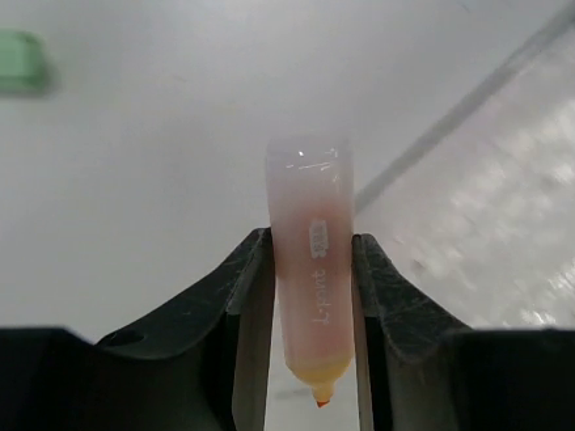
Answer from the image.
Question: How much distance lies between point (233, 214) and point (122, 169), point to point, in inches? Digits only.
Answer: 2

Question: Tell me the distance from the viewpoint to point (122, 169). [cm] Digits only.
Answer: 24

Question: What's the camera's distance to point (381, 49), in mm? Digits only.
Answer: 221

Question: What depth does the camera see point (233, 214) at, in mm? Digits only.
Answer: 238

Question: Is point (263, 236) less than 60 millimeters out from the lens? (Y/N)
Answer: N

